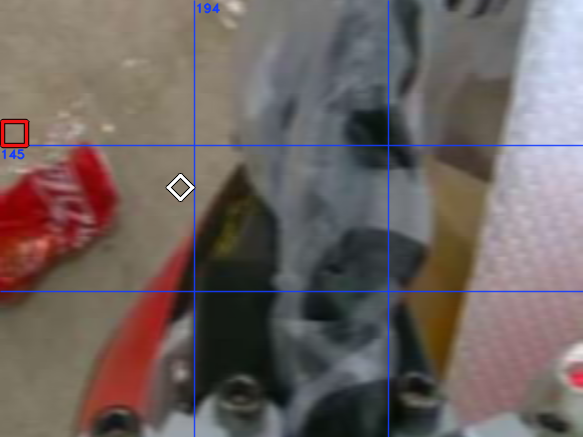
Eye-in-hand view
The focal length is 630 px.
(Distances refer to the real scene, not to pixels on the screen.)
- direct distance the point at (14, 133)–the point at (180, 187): 6 inches
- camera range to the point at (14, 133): 22 inches
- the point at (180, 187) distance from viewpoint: 24 inches
